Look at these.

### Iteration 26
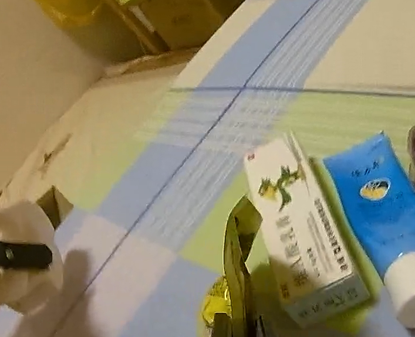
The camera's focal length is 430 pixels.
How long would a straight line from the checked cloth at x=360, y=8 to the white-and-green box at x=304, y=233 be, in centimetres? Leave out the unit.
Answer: 28.7
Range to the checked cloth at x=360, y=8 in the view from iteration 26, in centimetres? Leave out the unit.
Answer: 40.1
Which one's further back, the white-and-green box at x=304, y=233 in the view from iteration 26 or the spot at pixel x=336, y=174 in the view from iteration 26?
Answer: spot at pixel x=336, y=174 in the view from iteration 26

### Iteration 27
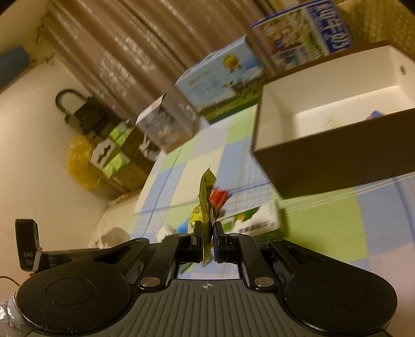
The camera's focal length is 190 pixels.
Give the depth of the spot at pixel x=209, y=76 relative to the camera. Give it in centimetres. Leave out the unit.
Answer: 54.3
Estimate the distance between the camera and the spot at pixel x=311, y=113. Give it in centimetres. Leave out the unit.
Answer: 39.4
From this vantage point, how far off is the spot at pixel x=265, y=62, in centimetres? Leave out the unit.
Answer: 54.7

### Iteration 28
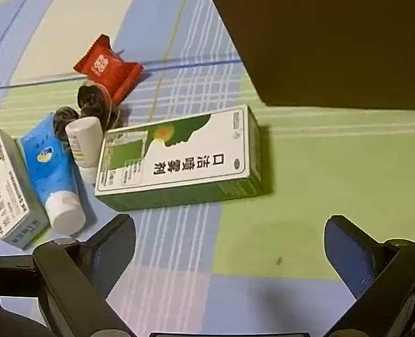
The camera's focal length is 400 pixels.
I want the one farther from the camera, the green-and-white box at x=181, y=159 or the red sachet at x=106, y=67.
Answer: red sachet

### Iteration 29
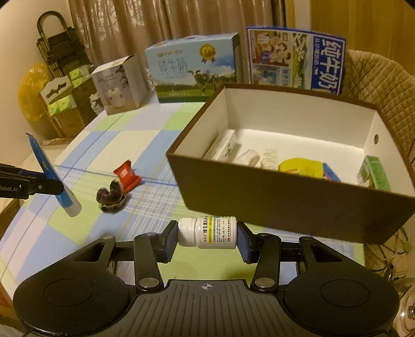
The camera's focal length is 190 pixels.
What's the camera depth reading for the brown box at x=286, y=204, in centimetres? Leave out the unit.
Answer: 22.0
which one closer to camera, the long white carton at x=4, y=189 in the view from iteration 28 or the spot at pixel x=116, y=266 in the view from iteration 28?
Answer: spot at pixel x=116, y=266 in the view from iteration 28
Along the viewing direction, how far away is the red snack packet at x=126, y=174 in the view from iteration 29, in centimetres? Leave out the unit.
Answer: 37.3
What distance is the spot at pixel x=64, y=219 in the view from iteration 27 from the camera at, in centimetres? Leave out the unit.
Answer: 137.5
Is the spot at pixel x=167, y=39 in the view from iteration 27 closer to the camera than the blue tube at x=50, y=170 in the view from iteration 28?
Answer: No
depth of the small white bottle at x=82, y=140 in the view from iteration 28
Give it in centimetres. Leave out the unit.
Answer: 29.4
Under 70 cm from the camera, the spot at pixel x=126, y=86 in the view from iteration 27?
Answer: No
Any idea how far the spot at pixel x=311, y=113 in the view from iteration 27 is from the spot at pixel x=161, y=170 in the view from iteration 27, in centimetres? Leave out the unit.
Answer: 53.7
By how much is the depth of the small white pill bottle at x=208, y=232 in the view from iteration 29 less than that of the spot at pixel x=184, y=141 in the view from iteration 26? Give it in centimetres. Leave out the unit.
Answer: 28.2
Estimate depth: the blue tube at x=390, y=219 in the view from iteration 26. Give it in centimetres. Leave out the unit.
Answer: 20.8
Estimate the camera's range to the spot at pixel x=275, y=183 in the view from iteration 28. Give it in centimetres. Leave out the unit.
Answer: 27.1
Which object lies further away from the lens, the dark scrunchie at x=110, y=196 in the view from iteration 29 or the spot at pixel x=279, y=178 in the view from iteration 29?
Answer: dark scrunchie at x=110, y=196 in the view from iteration 29
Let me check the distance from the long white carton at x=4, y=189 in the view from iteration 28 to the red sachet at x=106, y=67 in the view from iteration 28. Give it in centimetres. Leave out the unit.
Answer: 14.4
